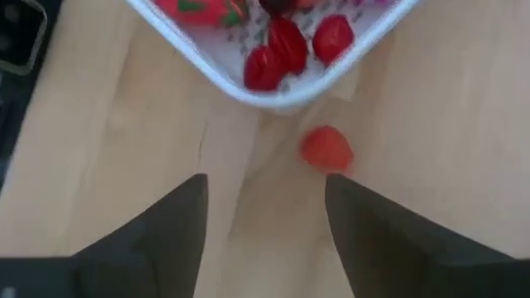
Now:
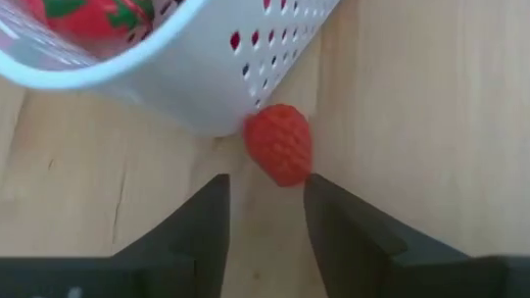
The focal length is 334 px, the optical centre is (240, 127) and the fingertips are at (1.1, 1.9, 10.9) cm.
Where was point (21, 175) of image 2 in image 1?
[125, 110]
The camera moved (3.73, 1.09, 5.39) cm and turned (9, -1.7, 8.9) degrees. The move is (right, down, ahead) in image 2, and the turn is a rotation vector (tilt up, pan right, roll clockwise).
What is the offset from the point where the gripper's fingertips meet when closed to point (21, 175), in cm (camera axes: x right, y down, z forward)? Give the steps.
Match in image 1: (125, 110)
Lens distortion: small
Without the rotation = (125, 110) rotated by (-9, 1.7, -8.9) degrees = (138, 180)
Disparity in x = 138 − 21 = 117 px
Pixels from centre = 138 − 240 = -102 px
Depth = (focal length × move right − pixels from centre × move ahead) ÷ disparity = (334 × 3.73 − (-102) × 5.39) ÷ 117 = (1245.82 − (-549.78)) ÷ 117 = 1795.6 ÷ 117 = 15.3 cm
Right of the camera = (x − centre x) × depth ÷ focal length = (21 − 240) × 15.3 ÷ 334 = -10.0 cm
Down from the camera = (y − centre y) × depth ÷ focal length = (175 − 127) × 15.3 ÷ 334 = 2.2 cm
From the fingertips = (right, down, depth) − fingertips = (-10.0, 2.2, 15.3) − (1.1, 1.9, 10.9) = (-11.1, 0.3, 4.4) cm
Would the fingertips close on that exact spot? no
